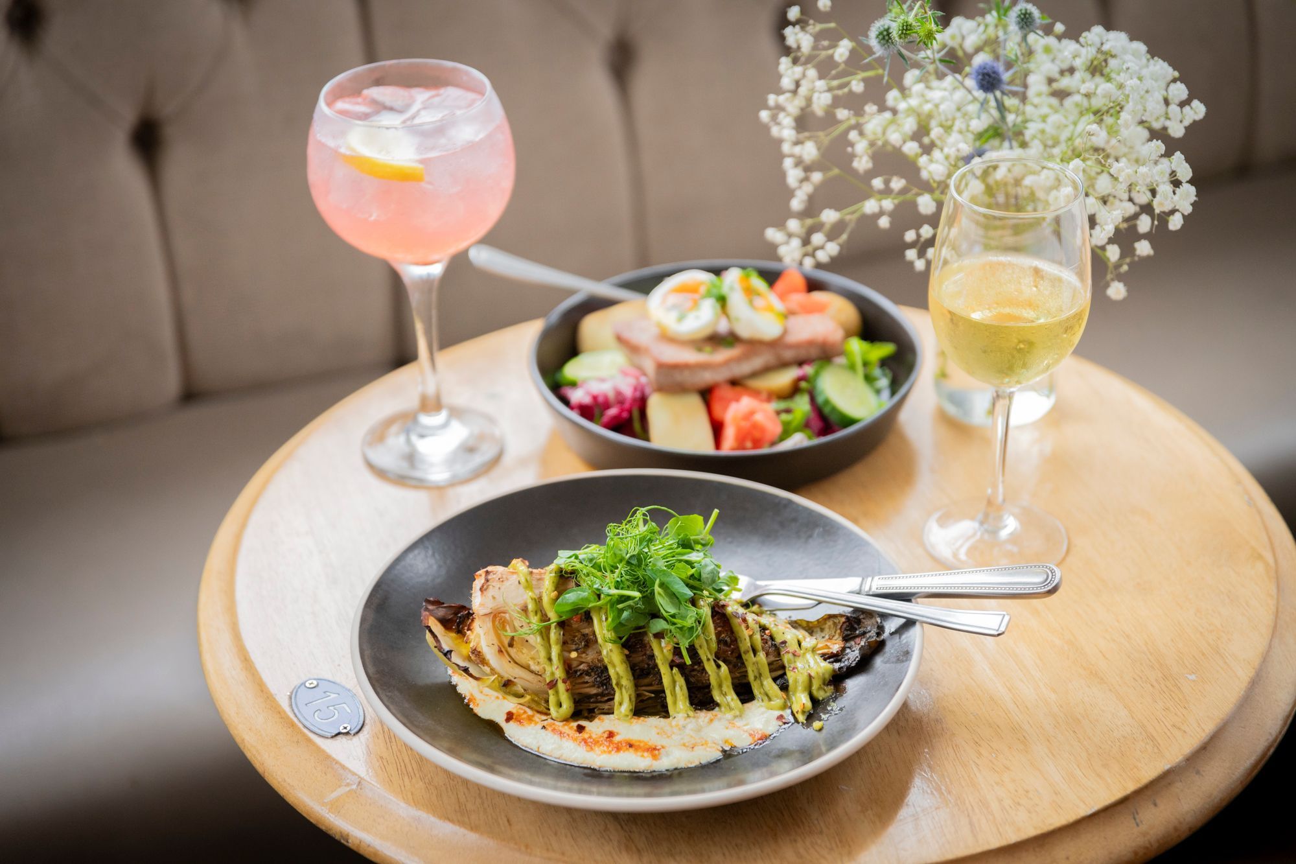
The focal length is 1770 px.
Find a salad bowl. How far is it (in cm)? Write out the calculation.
Position in the image: (728, 462)
Edges: (538, 388), (911, 384)
Size in pixels = sqrt((911 - 538)^2 + (388 - 384)^2) = 373 px
True size: about 21.4 cm
Distance from the camera = focal length * true size / size in pixels = 1770 * 21.4 / 373 = 101.5 cm
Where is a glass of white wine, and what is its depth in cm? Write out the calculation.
Position in the image: (1008, 327)
Edges: (989, 564), (1020, 160)
Size in pixels = sqrt((1020 - 989)^2 + (564 - 160)^2) = 405 px
True size: about 20.2 cm
Distance from the camera = focal length * true size / size in pixels = 1770 * 20.2 / 405 = 88.3 cm
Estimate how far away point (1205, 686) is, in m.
0.858
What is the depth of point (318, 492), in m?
1.037
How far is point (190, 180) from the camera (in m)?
1.367
